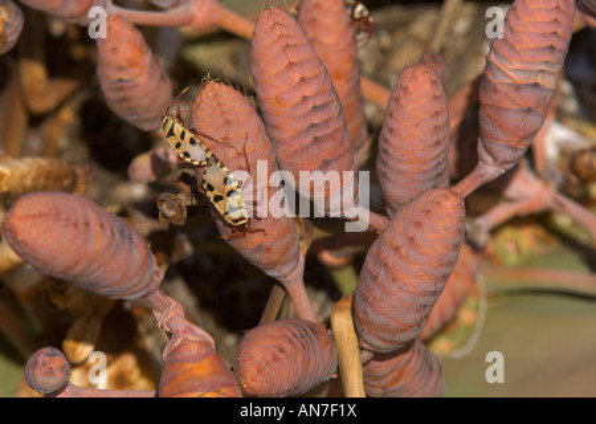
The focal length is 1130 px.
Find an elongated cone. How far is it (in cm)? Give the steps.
Pixel: (256, 188)
Edges: (213, 82), (303, 318)
Size in pixels = √((303 − 213)² + (318 − 82)²) = 253 px
Physical size ≈ 4.7 cm
Depth = focal length × physical size ÷ size in pixels = 1130 × 4.7 ÷ 253 = 21.0 cm
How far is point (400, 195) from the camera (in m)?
0.222
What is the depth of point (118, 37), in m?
0.230
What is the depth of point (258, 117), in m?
0.208
